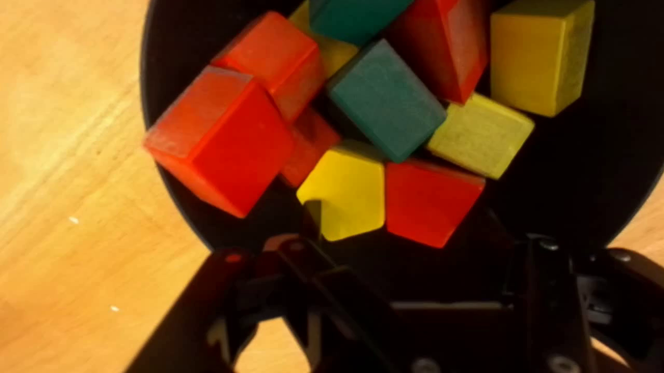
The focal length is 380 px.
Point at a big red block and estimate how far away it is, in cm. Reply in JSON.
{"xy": [238, 147], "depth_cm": 13.0}
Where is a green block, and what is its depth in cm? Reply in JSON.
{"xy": [386, 101], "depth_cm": 13.9}
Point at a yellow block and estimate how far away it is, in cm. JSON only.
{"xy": [353, 194], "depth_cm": 15.3}
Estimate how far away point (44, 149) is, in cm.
21.4
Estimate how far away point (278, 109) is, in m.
0.14
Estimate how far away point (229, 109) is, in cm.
12.4
